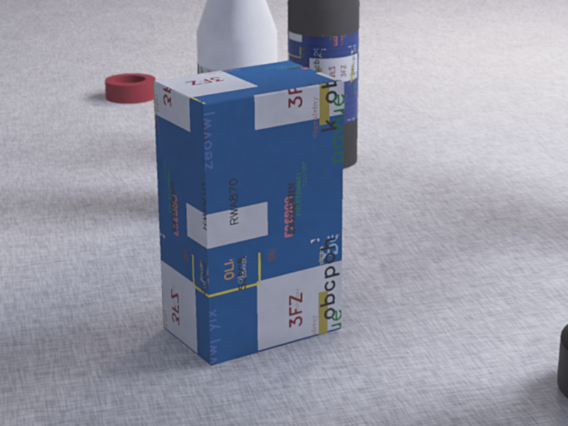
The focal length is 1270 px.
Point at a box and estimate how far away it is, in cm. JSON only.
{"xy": [250, 206], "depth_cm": 71.9}
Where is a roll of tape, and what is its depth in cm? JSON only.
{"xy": [129, 88], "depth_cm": 126.5}
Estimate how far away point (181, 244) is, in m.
0.74
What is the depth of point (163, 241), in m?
0.76
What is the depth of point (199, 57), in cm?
94.0
